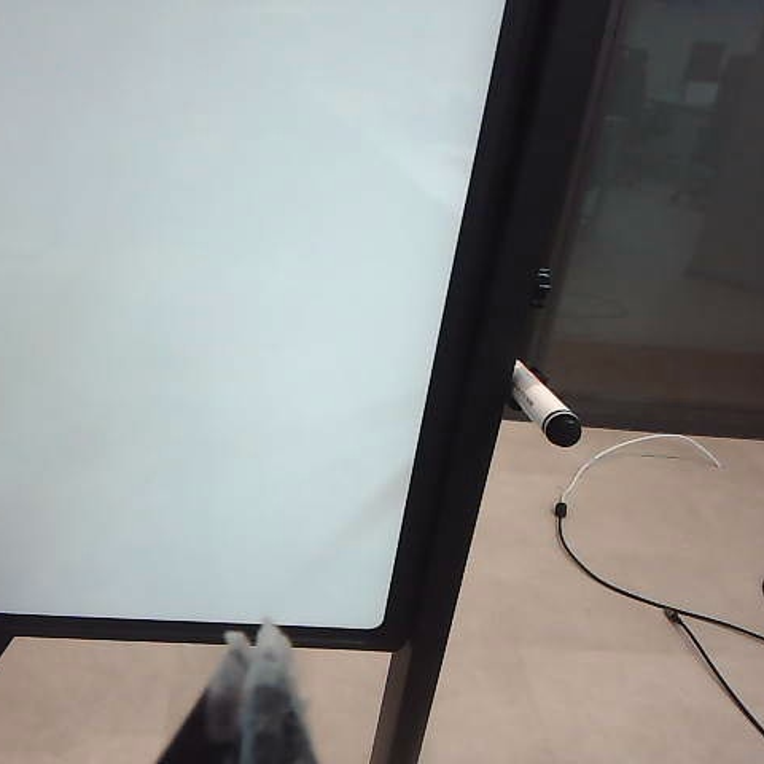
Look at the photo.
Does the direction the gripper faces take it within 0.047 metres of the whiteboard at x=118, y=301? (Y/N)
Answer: N
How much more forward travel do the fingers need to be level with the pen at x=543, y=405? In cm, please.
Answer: 21.2
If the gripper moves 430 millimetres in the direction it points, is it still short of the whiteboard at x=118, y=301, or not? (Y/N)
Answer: N
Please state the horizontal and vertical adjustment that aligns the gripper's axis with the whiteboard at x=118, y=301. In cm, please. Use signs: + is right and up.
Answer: [-9.1, -6.6]
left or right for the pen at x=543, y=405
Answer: right
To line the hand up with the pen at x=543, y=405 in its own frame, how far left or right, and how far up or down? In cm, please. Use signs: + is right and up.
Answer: [10.5, -9.8]
